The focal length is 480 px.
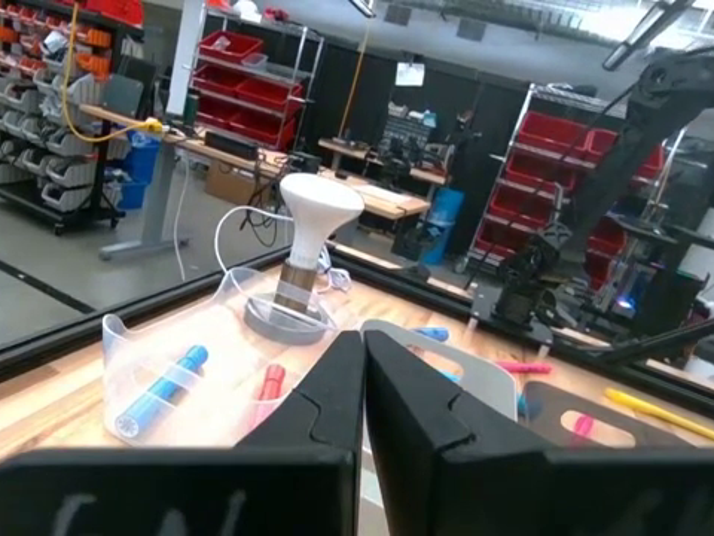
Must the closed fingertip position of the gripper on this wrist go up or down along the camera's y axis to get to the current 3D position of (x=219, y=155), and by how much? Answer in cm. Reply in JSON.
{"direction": "up", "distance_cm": 55.6}

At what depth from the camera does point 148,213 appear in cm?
293.8

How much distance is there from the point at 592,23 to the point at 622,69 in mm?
465

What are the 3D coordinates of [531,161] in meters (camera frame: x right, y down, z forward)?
(1.477, -0.905, 4.223)

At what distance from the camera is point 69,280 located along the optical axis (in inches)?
90.76

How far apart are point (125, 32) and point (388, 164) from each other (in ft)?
6.136

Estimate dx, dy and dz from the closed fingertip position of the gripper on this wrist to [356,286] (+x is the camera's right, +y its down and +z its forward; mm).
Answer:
(-5, 11, 683)

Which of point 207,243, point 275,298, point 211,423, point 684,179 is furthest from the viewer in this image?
point 684,179

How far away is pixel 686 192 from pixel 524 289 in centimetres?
377.6

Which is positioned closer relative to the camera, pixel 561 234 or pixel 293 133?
pixel 561 234

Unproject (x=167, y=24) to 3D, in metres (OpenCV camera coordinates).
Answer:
(-1.654, -2.116, 4.068)

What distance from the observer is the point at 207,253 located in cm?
313.7

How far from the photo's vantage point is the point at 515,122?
4220 mm

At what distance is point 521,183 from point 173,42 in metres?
3.268

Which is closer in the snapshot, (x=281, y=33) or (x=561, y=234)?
(x=561, y=234)

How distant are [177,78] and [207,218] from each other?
1.349 metres

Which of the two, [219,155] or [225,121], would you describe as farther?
[225,121]

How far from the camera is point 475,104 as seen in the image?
13.959 feet

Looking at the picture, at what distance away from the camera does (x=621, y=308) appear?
11.848 ft

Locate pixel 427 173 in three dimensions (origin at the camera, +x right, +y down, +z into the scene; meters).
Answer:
(0.532, -0.724, 3.757)

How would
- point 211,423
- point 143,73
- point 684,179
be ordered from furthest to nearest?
point 684,179, point 143,73, point 211,423

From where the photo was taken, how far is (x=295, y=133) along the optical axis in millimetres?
4648

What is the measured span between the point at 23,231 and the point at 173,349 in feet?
9.422

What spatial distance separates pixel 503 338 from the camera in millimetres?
746

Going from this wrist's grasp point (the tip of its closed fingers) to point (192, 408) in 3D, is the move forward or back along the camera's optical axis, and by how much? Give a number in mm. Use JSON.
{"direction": "forward", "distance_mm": 190}

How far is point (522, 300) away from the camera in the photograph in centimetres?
74.9

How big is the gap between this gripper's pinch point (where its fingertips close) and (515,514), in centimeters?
7.0
